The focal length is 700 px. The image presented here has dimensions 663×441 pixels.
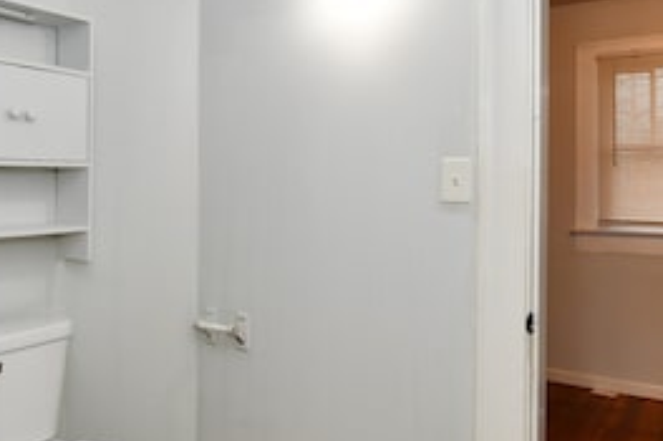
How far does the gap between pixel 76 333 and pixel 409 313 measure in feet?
3.76

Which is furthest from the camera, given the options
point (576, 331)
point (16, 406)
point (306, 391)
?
point (576, 331)

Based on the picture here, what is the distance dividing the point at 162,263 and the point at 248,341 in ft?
1.33

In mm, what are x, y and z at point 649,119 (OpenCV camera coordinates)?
(1708, -579, 4499)

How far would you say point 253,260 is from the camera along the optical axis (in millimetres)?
2347

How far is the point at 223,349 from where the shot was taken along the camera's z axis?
242 cm

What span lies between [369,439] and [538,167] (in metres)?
0.91

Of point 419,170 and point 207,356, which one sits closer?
point 419,170

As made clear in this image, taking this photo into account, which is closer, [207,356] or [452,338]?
[452,338]

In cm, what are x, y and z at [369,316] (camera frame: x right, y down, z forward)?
(9, 28, 216)

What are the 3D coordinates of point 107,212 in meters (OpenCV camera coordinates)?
(-0.81, -0.03, 2.39)

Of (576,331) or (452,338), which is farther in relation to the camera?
(576,331)

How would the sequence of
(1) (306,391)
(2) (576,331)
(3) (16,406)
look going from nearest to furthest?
(3) (16,406)
(1) (306,391)
(2) (576,331)

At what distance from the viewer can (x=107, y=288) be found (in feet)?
7.87

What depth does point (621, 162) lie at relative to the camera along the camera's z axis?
456 cm

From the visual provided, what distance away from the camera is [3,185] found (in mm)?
2130

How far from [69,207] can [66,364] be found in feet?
1.81

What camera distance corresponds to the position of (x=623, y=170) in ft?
15.0

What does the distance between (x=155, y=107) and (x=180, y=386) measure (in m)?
1.00

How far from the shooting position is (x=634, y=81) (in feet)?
14.9

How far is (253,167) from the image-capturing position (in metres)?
2.32

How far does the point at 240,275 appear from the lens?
237cm

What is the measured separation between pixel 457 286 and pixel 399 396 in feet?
1.22
